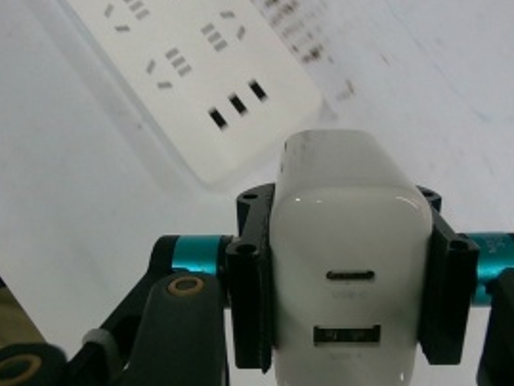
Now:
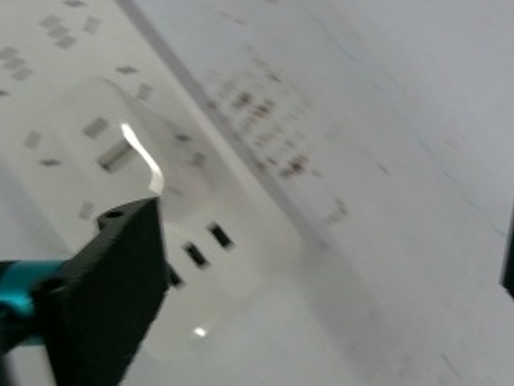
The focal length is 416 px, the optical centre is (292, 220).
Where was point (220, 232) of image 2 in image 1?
[258, 87]
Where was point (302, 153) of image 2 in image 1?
[320, 43]
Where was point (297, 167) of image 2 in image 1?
[315, 54]
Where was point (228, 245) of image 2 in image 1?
[263, 98]
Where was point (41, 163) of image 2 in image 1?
[116, 29]
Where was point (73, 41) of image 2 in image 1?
out of view
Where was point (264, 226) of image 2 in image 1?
[292, 85]
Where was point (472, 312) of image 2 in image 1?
[452, 175]
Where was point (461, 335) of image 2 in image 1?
[442, 192]
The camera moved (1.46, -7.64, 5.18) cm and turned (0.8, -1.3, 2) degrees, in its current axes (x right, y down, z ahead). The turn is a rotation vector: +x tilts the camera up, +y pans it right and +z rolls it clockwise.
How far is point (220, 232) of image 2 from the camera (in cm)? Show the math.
Match in image 1: (258, 87)
Lens distortion: small
Without the rotation = (258, 87) rotated by (-0.8, 1.3, -2) degrees = (263, 95)
Shift in y = 95 - 232 = -137 px
Pixels from centre = 95 - 220 = -125 px
Depth = (focal length * move down - pixels from centre * move ahead) / shift = (416 * (-7.64) - (-125) * 5.18) / (-137) = (-3178.24 - (-647.5)) / (-137) = -2530.74 / (-137) = 18.5 cm
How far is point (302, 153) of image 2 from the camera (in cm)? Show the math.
Match in image 1: (320, 43)
Lens distortion: small
Without the rotation = (320, 43) rotated by (-0.8, 1.3, -2) degrees = (323, 49)
Shift in y = 49 - 153 = -104 px
Pixels from centre = 49 - 220 = -171 px
Depth = (focal length * move down - pixels from centre * move ahead) / shift = (416 * (-7.64) - (-171) * 5.18) / (-104) = (-3178.24 - (-885.78)) / (-104) = -2292.46 / (-104) = 22.0 cm
